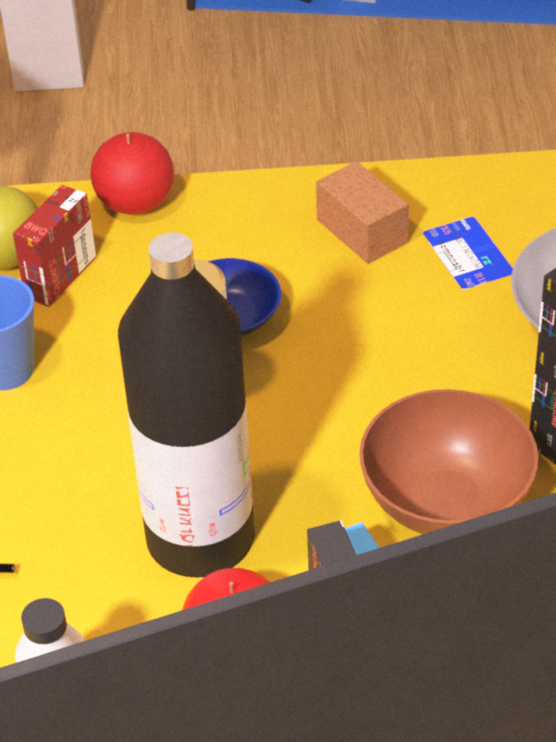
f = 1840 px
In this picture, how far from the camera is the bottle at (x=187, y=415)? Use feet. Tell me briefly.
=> It's 4.3 ft away.
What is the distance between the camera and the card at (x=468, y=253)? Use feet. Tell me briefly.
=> Approximately 5.6 ft.
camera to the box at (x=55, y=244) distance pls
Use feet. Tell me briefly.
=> The camera is 5.4 ft from the box at (x=55, y=244).
